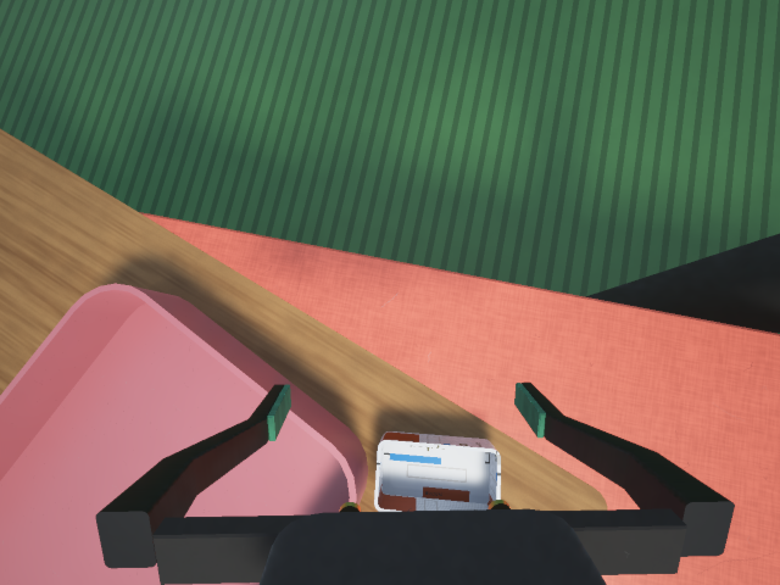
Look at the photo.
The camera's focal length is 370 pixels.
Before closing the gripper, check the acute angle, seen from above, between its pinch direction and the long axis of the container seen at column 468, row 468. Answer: 4 deg.
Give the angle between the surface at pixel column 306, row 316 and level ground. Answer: 4 deg.
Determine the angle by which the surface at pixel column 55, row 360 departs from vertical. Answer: 0 deg.
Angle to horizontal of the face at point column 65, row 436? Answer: 0 deg.
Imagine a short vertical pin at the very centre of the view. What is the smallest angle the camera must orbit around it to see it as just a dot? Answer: 10 deg.
